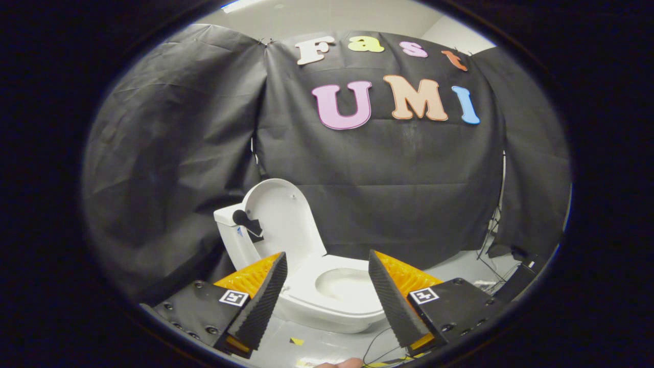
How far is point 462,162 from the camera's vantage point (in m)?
0.671

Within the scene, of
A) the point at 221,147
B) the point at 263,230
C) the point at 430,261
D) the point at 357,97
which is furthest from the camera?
the point at 430,261

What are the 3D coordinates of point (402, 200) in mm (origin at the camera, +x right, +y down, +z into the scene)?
(349, 53, 770)

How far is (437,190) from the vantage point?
727 mm

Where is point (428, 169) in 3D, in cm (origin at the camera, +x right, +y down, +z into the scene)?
(48.0, -11.7, 71.9)

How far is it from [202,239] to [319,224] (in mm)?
586

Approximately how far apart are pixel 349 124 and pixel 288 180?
1.469 ft

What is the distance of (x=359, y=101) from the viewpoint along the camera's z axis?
708 millimetres

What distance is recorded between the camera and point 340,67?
0.675m

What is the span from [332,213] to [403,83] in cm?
87.9

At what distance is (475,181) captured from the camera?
671mm

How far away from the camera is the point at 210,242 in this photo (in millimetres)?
523

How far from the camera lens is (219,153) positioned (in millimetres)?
596

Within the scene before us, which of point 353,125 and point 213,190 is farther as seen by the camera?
point 353,125

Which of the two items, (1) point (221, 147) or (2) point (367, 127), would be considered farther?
(2) point (367, 127)

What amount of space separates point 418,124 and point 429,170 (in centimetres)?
27.0

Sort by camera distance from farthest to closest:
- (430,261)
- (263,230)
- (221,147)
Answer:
(430,261) > (221,147) > (263,230)

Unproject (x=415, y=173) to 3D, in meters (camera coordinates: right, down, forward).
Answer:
(0.406, -0.098, 0.736)

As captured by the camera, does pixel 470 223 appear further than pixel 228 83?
Yes

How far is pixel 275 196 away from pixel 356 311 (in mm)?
511

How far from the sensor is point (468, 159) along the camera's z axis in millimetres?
659

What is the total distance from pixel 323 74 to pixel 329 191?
2.462 ft

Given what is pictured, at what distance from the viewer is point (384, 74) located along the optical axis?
2.094 feet
